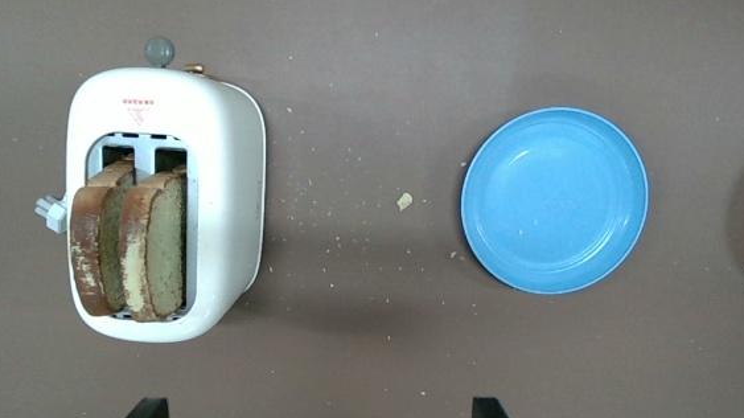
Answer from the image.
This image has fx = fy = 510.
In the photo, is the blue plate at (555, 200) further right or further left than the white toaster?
Right.
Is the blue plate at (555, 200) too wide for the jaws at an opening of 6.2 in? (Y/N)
Y.
